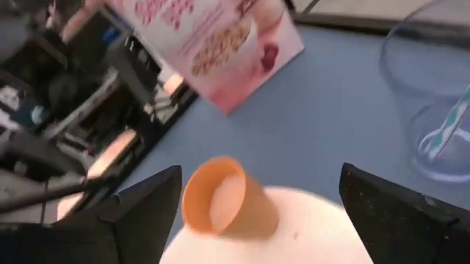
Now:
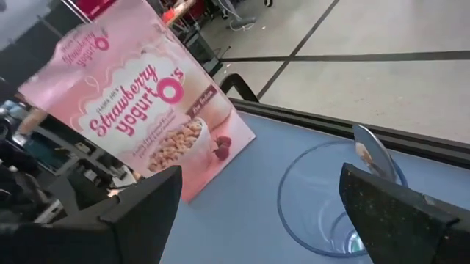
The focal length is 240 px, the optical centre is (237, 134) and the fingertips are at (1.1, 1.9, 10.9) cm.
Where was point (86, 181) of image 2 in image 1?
[139, 62]
